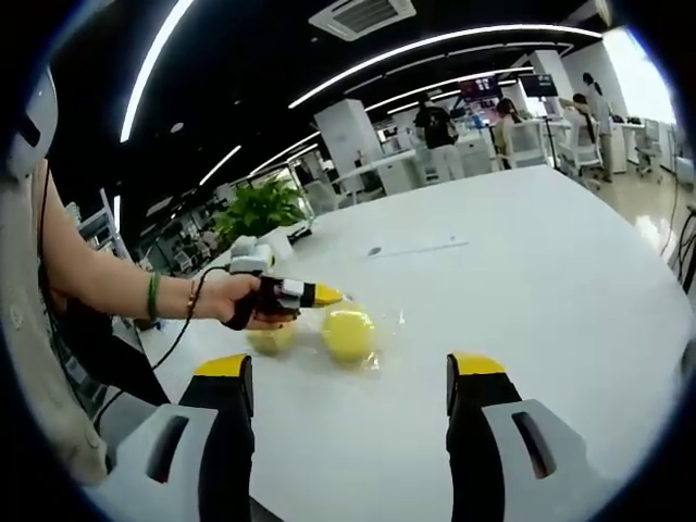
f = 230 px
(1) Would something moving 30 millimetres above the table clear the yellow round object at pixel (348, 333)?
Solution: no
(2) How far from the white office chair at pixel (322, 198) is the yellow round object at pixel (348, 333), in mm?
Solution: 3404 millimetres
